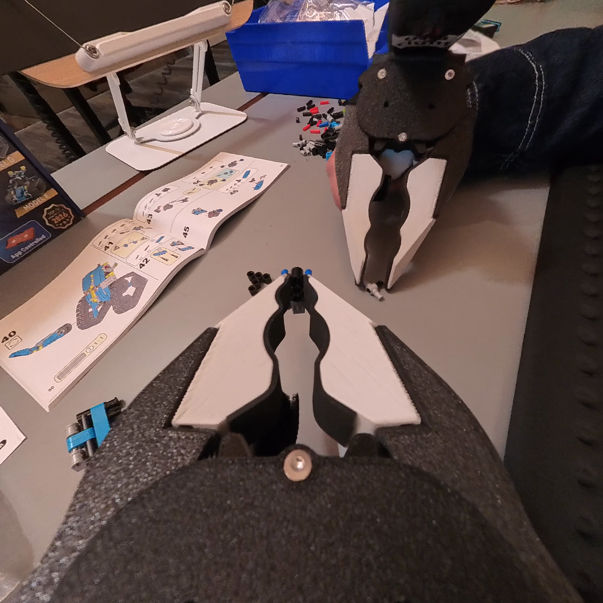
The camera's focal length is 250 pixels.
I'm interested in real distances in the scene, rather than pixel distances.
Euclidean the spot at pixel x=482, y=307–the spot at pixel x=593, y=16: 0.93 m
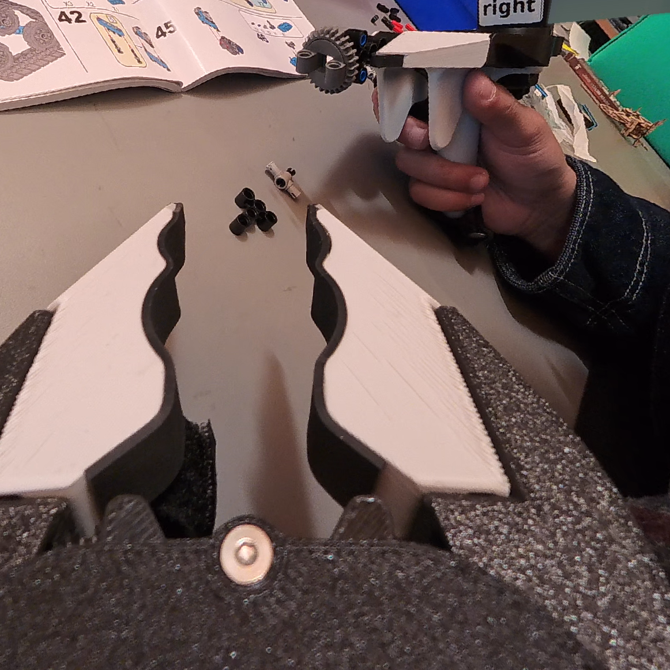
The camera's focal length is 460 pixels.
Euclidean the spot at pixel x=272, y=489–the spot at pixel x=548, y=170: 0.26 m
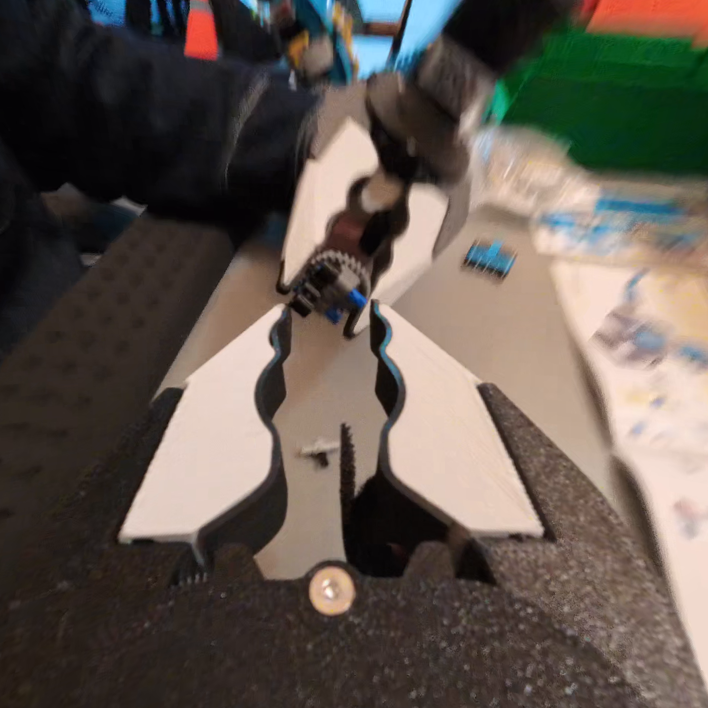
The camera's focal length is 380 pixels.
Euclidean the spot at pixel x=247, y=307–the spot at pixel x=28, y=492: 0.18 m
